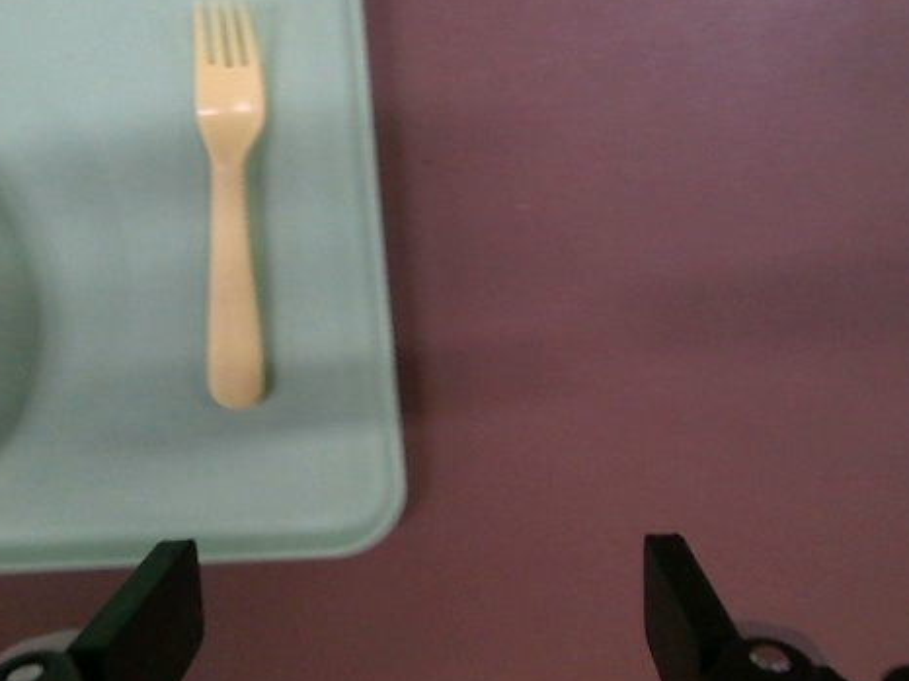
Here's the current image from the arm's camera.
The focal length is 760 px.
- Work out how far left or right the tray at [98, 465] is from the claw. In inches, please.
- 6in left
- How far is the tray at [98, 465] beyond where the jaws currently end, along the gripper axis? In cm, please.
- 15cm
